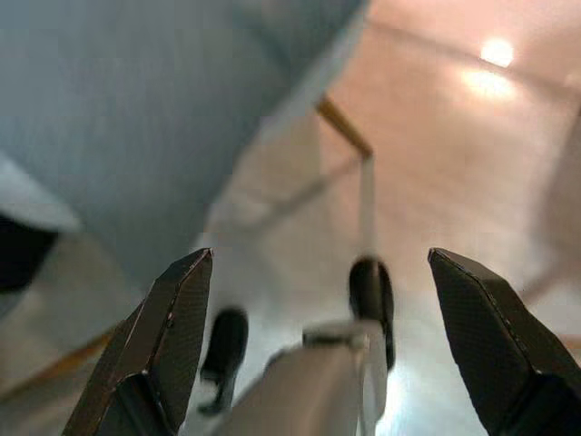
Comparing point (78, 414) and point (467, 244), the more distant object is point (467, 244).
Depth-wise, point (352, 302) exceeds point (529, 381) by 555 millimeters.
The 3D distance between point (467, 244) and point (529, 381) comes to 582 millimeters.
The depth at point (426, 390) is 584 millimeters.
The direct distance between point (352, 302) and point (426, 390) works out to 175 millimeters.
